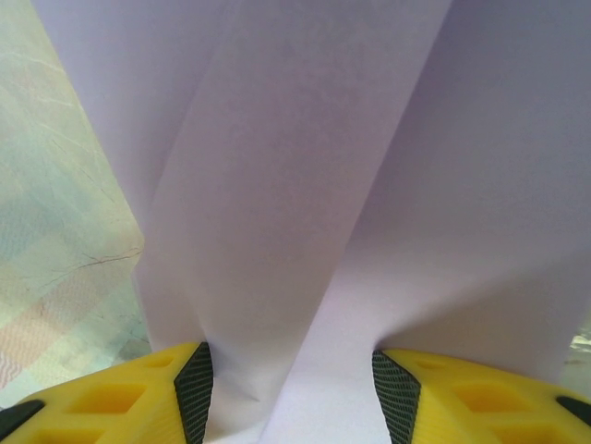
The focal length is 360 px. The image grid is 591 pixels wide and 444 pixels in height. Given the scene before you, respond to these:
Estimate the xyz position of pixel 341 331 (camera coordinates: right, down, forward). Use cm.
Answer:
(1.2, 2.5, 8.5)

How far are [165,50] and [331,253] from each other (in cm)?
4.9

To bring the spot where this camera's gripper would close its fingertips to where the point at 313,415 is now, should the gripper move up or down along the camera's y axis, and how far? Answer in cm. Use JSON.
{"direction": "down", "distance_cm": 2.3}

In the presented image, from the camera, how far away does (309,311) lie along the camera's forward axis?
3.33 inches

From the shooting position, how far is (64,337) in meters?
0.187

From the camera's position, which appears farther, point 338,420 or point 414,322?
point 338,420

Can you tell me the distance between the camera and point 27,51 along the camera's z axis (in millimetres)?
80

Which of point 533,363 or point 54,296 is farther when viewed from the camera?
point 54,296

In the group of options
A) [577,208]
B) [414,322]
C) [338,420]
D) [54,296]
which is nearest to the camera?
[577,208]

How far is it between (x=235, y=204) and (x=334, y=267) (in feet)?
0.079

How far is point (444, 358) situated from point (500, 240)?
0.034m

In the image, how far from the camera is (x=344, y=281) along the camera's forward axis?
0.076 m

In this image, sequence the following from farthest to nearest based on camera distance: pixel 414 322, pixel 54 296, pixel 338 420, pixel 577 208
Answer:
1. pixel 54 296
2. pixel 338 420
3. pixel 414 322
4. pixel 577 208

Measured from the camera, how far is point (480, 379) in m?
0.070

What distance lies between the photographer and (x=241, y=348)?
9.7 cm

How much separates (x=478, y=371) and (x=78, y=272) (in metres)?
0.133

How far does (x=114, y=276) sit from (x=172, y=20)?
91 millimetres

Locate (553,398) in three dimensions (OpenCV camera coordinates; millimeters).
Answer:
(45, 30, 62)

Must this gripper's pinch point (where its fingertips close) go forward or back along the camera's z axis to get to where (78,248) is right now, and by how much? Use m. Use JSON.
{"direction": "forward", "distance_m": 0.030}

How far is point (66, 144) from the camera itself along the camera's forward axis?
0.305 ft

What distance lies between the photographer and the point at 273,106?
61 mm

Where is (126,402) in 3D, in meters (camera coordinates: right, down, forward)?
(-0.033, 0.036, 0.072)

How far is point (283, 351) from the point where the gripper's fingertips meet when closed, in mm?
5

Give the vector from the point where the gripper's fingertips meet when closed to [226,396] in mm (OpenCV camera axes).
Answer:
(-21, 18, 18)

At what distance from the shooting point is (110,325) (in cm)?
15.0

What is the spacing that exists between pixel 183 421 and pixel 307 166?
0.056m

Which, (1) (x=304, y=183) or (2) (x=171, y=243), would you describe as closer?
(1) (x=304, y=183)
